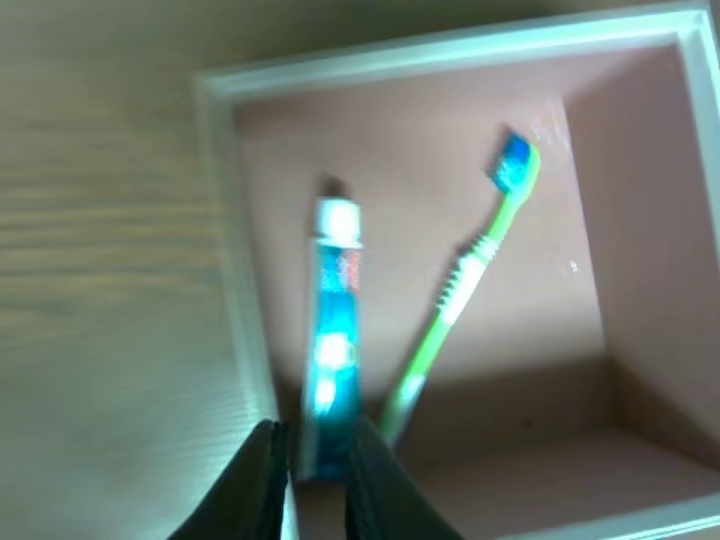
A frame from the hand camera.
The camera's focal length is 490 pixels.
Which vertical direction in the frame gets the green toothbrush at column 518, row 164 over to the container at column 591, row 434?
down
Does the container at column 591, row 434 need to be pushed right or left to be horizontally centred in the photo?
left
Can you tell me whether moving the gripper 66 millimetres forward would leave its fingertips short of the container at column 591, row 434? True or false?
true
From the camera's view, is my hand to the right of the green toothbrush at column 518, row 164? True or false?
false
